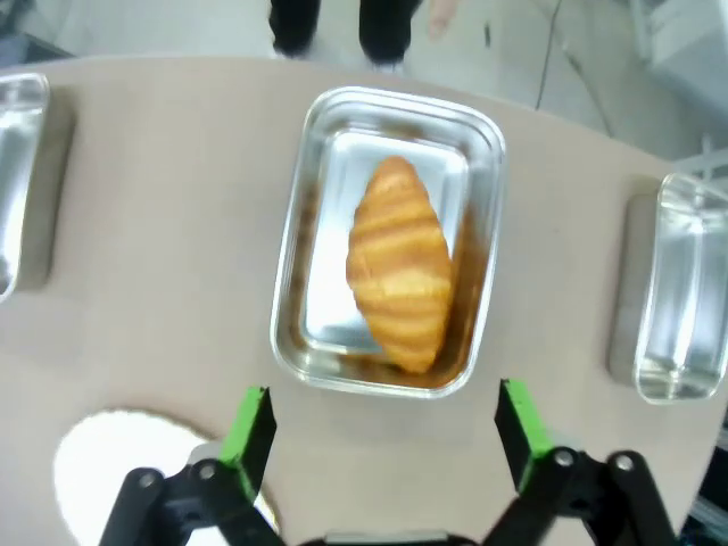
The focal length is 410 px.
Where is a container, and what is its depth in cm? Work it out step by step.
Pixel: (355, 125)
Edge pixels: (365, 391), (415, 95)
Size in the image = √((415 - 365)² + (391 - 95)²) = 300 px
Real size ≈ 18.5 cm
Depth = focal length × real size / size in the image = 410 × 18.5 / 300 = 25.3 cm
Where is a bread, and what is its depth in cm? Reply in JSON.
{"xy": [398, 261], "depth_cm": 24.7}
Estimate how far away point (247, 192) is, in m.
0.287
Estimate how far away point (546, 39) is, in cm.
118.7
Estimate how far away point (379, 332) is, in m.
0.267
